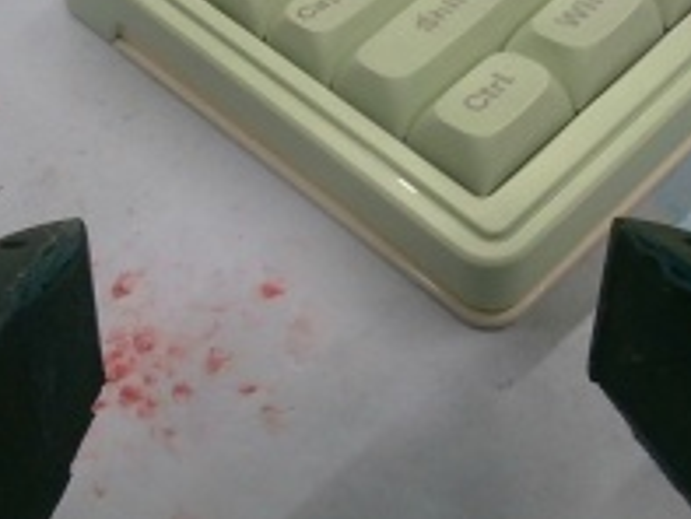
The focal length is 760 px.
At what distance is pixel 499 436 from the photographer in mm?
126

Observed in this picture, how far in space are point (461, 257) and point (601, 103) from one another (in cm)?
3.6

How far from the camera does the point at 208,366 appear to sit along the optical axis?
0.468 feet

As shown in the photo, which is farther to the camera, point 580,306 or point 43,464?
point 580,306

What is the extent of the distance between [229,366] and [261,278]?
0.76 inches

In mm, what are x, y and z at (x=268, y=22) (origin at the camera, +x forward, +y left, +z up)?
(150, 15, 45)

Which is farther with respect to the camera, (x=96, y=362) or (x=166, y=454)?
(x=166, y=454)

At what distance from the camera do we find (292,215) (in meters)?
0.158

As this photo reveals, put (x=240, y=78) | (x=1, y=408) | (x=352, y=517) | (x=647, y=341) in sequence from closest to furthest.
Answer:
(x=1, y=408) < (x=647, y=341) < (x=352, y=517) < (x=240, y=78)

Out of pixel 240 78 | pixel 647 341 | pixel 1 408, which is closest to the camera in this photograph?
pixel 1 408

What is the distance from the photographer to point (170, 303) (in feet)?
0.498

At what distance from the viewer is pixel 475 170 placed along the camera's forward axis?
12.5 cm

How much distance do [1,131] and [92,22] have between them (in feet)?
0.120

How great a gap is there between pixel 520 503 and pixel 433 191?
5.2cm

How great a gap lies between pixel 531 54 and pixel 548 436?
2.52 inches

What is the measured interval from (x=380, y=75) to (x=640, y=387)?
0.066 metres

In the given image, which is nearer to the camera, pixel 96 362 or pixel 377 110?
pixel 96 362

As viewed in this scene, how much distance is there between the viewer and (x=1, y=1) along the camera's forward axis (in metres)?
0.216

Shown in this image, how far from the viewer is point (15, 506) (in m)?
0.078

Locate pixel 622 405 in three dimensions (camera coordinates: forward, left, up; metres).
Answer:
(0.102, -0.037, -0.020)

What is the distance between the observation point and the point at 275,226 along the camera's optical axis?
157mm

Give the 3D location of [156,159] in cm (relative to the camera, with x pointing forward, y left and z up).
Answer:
(17.3, 4.3, 2.2)

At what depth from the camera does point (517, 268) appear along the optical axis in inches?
4.88
